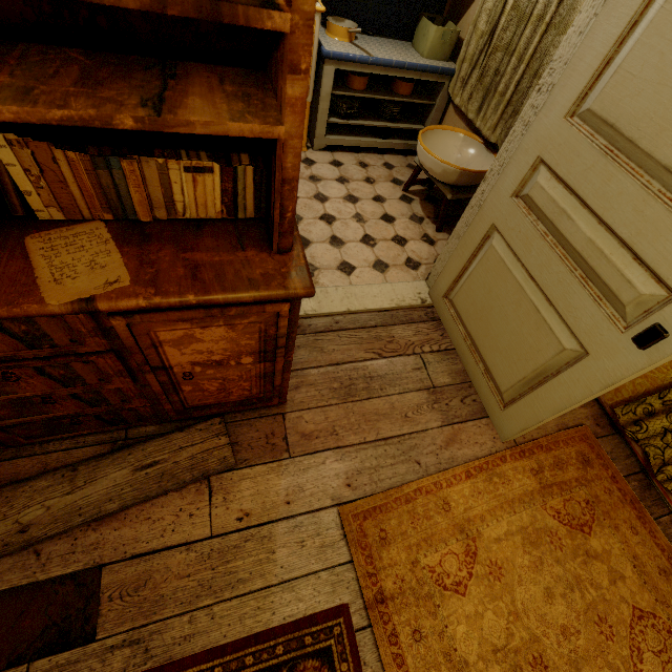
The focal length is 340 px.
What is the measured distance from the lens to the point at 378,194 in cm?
313

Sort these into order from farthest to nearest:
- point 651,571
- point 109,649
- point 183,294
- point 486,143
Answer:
point 486,143 → point 651,571 → point 109,649 → point 183,294

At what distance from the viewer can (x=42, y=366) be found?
1.08m

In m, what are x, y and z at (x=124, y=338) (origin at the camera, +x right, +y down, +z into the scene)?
(-0.66, 0.01, 1.04)

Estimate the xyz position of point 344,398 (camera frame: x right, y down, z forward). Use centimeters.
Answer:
(5, 36, 192)

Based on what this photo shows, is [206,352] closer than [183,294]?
No

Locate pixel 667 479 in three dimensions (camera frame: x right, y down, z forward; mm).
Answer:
(1765, 764, 1790)

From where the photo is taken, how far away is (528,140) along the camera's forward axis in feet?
5.08

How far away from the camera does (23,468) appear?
4.77 ft

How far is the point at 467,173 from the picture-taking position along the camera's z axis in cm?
256

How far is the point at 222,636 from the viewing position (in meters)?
1.27

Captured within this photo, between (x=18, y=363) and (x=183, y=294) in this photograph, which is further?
(x=18, y=363)

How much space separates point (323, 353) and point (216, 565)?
3.78ft

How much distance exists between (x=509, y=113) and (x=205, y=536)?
3.36 metres

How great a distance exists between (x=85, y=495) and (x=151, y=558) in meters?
0.38

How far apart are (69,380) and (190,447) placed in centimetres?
60

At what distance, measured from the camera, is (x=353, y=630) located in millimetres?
1345

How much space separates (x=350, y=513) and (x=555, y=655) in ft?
3.33

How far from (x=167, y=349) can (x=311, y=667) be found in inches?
51.2

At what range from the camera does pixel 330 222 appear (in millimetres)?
2779

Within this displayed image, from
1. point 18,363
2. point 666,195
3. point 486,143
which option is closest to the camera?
point 18,363

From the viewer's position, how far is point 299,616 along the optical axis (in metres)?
1.35

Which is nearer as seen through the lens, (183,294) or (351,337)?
(183,294)
